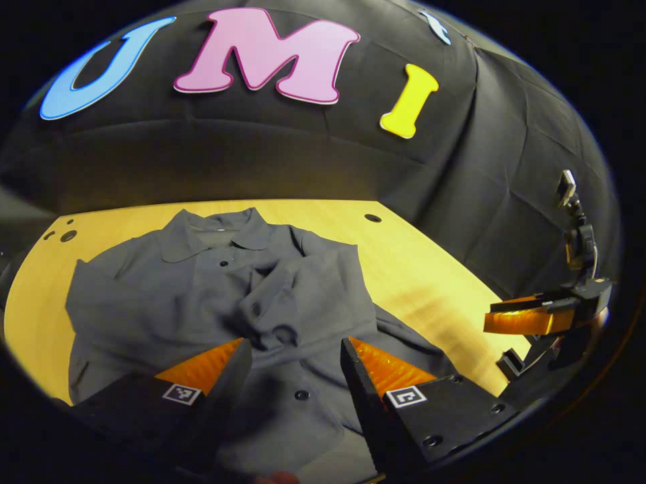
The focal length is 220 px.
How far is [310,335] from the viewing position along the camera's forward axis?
0.711ft

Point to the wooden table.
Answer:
(426, 269)

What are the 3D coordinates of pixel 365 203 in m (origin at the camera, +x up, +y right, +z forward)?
(0.146, 0.142, 0.701)

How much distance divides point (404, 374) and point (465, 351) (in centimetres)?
26.9

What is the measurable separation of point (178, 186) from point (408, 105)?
66.2 centimetres

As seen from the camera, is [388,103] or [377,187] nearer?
[388,103]

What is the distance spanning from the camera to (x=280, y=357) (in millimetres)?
191

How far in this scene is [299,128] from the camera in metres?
0.431

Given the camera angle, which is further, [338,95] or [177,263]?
[338,95]

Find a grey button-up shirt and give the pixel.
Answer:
(192,296)

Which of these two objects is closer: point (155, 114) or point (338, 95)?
point (155, 114)

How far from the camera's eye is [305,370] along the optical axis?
189mm

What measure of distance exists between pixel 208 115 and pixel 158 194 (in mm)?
265

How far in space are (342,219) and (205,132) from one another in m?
0.414

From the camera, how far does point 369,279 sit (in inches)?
14.43

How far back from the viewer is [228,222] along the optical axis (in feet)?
1.419

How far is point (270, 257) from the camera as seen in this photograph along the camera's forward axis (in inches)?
14.76

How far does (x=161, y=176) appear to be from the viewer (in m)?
0.384

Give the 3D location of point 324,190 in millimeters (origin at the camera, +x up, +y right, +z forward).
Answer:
(171, 5, 616)
